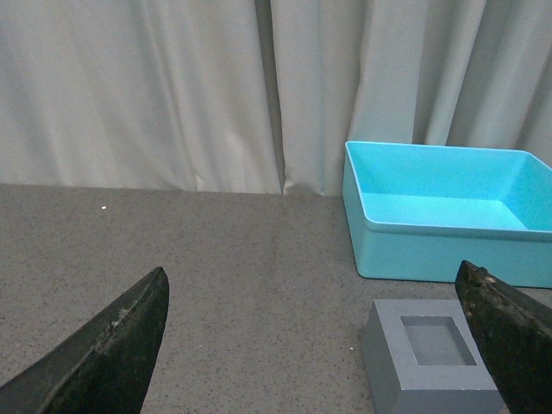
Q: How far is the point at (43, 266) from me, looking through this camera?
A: 47.0 cm
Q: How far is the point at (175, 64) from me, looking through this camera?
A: 51.8 cm
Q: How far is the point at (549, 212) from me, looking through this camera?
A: 52.9 cm
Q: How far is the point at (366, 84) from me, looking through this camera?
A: 52.9 cm
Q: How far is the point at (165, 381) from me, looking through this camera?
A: 34.0 cm
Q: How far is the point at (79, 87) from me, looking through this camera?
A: 54.7 cm
